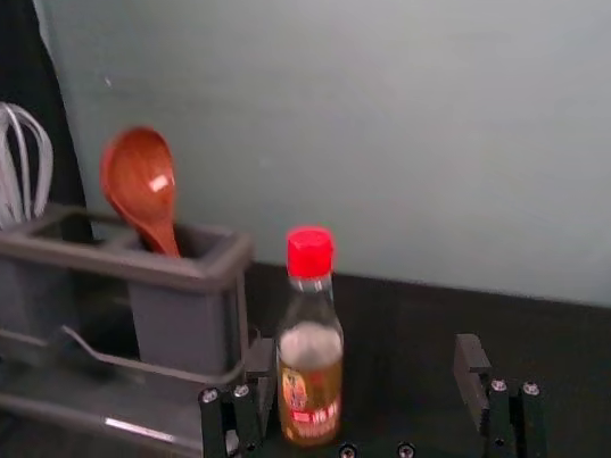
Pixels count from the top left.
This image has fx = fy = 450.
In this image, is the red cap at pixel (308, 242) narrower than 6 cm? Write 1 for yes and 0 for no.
1

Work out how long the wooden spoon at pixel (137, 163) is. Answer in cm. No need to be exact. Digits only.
7

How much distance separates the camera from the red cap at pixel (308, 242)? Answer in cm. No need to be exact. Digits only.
29

